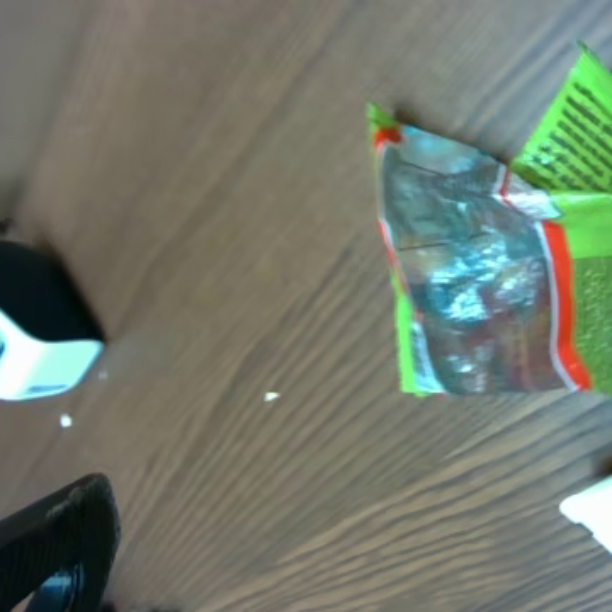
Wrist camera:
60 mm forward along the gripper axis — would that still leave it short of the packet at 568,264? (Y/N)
Y
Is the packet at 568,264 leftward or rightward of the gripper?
That's right.
